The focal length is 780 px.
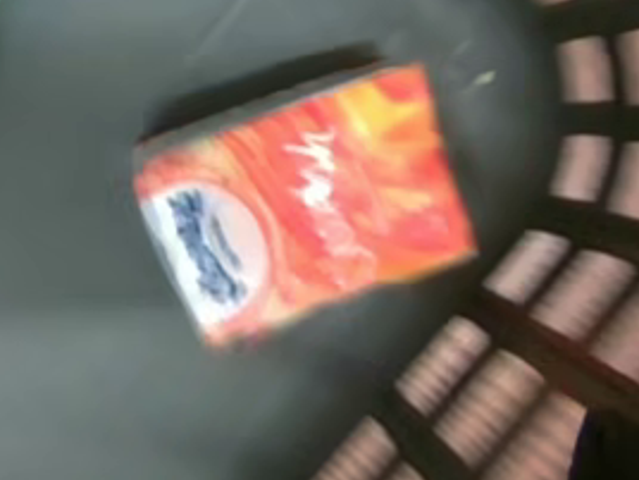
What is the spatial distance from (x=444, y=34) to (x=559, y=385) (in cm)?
9.8

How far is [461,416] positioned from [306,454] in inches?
2.07

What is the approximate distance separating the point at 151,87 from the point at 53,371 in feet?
0.272

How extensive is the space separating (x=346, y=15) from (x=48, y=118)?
85mm

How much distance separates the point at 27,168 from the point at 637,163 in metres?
0.151

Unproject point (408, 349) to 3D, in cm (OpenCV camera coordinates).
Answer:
(2.4, 3.0, 22.1)

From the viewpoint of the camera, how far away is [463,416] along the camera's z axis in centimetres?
19.1

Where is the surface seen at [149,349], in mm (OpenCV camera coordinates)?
(-48, 30, 215)

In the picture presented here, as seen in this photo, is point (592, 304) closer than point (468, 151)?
Yes

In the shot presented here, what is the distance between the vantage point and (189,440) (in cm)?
22.2

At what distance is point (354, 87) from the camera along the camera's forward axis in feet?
0.601

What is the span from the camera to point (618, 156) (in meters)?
0.194

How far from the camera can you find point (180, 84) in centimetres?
20.4

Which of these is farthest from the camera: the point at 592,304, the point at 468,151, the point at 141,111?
the point at 468,151

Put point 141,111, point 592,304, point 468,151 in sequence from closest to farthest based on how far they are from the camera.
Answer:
point 592,304
point 141,111
point 468,151

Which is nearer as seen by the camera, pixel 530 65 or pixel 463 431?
pixel 463 431

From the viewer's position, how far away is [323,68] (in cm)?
21.2

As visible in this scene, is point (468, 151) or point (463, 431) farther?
point (468, 151)

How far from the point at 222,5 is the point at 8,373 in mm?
116

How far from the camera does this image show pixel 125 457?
0.718 ft

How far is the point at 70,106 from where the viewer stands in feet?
0.651

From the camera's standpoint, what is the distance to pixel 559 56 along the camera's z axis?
8.15 inches

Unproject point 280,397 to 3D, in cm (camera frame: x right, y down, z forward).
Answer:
(-1.2, 4.4, 22.4)
